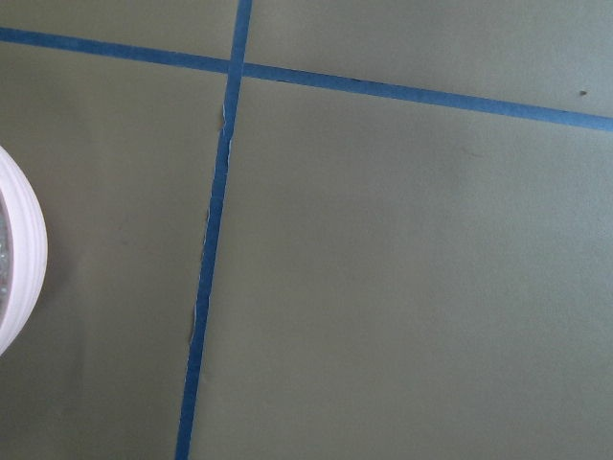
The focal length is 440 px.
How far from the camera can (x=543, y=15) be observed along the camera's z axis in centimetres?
33.1

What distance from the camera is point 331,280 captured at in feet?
1.084

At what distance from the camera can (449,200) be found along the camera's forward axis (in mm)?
332

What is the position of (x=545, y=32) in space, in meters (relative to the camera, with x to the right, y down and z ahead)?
(0.178, -0.147, 0.331)

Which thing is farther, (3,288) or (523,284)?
(523,284)

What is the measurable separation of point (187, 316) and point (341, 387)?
127 mm

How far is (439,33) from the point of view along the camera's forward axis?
32.9 centimetres

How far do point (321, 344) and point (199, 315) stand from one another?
0.305 ft

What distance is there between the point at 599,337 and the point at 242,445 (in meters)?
0.283

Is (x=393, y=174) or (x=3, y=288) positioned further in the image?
(x=393, y=174)

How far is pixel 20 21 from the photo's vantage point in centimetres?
31.9

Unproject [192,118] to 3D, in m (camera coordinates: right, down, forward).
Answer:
(-0.084, -0.081, 0.324)

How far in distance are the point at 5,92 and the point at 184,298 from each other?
19.8 cm

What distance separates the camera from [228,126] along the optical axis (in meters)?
0.325

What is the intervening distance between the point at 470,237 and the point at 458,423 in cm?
14.1

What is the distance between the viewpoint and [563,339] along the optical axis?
0.337m

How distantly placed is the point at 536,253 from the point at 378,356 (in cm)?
14.3

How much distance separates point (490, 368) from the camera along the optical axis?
1.101 ft

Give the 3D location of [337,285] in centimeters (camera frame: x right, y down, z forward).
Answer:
(2.2, 4.2, 33.1)

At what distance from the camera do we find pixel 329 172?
12.94 inches

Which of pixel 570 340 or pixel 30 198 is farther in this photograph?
pixel 570 340
